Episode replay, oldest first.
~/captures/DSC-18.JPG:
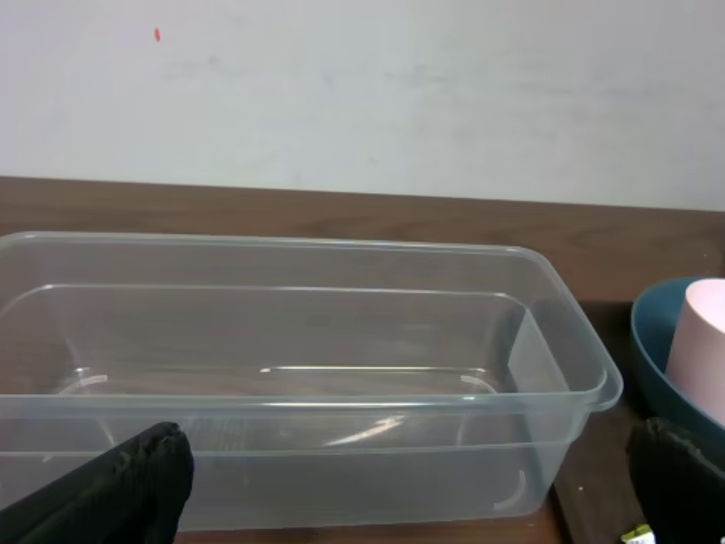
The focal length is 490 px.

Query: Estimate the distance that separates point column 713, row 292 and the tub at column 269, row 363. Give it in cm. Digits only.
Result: 29.5
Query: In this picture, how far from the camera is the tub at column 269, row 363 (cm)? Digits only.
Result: 34.3
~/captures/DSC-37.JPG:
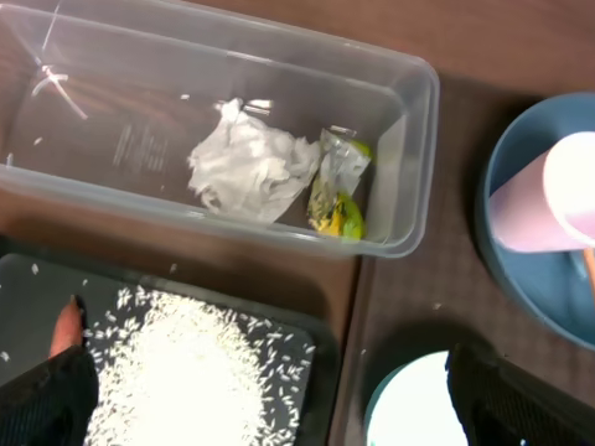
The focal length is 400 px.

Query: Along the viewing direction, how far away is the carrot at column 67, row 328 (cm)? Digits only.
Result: 26.8
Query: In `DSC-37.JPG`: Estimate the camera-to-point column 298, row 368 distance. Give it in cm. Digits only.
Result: 29.9
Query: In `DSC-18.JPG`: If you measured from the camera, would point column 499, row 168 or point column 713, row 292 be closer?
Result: point column 713, row 292
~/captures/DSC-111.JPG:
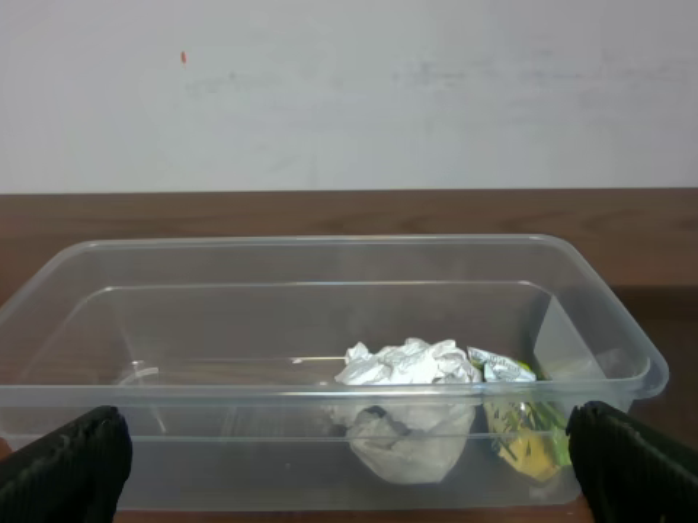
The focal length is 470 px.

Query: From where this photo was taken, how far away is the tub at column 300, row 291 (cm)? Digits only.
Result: 31.5
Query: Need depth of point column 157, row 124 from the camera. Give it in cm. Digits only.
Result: 58.0
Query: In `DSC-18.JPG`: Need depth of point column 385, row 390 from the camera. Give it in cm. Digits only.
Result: 32.9
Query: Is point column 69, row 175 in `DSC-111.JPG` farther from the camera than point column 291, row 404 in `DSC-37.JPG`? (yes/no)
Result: Yes.
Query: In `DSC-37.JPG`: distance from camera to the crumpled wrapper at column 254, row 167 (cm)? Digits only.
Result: 25.1
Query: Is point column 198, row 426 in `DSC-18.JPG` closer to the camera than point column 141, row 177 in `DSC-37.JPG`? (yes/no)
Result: Yes.
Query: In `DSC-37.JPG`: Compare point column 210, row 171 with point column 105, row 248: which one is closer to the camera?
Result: point column 210, row 171
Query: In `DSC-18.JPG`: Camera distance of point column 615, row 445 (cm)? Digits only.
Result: 29.1
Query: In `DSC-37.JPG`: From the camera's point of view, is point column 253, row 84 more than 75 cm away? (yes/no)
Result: No.
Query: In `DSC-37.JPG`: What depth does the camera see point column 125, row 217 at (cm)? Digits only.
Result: 30.8
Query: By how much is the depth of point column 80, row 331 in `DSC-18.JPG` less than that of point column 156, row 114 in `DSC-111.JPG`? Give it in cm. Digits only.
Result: 25.0
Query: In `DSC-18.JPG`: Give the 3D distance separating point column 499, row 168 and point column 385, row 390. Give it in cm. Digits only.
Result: 37.2
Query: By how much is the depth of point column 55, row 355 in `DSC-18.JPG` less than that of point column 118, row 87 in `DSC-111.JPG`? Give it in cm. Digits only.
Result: 23.7
